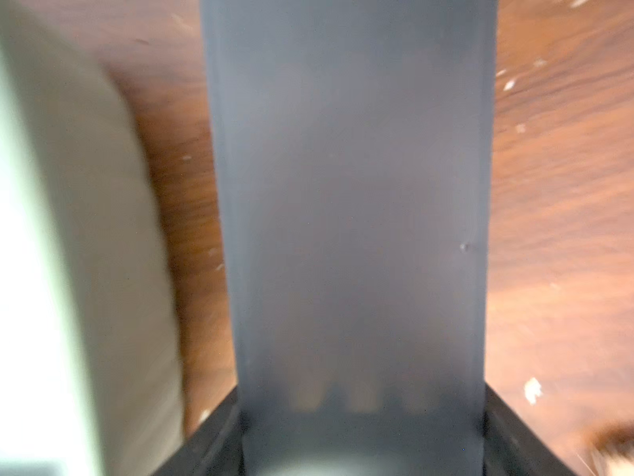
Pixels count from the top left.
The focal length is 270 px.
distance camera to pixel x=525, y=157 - 11 centimeters
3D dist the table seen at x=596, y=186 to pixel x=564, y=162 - 2 centimeters
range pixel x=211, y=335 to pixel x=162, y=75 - 12 centimeters
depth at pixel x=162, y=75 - 13 centimeters
